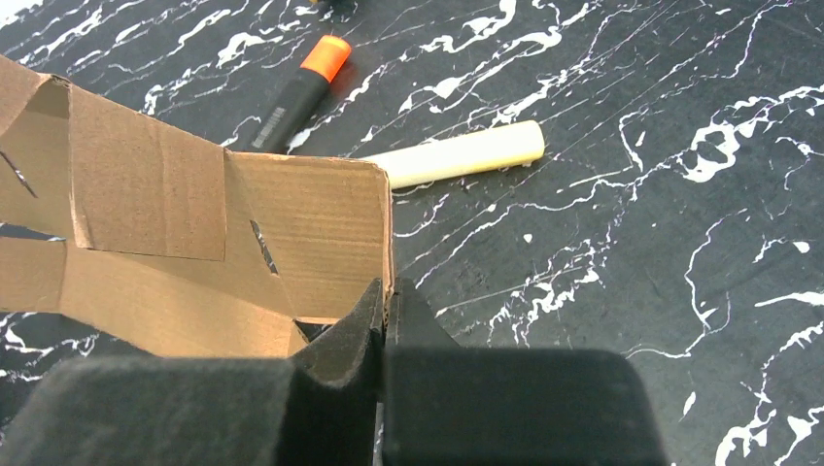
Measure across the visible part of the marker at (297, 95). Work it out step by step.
Actual span: about 2.6 cm
Edges: (283, 86), (315, 107)
Span in pixels = sqrt((315 - 283)^2 + (107 - 86)^2) = 38 px
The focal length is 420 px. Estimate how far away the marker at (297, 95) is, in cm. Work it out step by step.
Distance = focal length * actual span / span in pixels = 420 * 2.6 / 38 = 28.7 cm
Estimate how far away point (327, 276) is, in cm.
17.4
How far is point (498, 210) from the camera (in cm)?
23.7
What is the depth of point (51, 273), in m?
0.251
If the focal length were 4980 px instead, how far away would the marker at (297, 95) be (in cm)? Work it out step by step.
Distance = focal length * actual span / span in pixels = 4980 * 2.6 / 38 = 340.7 cm
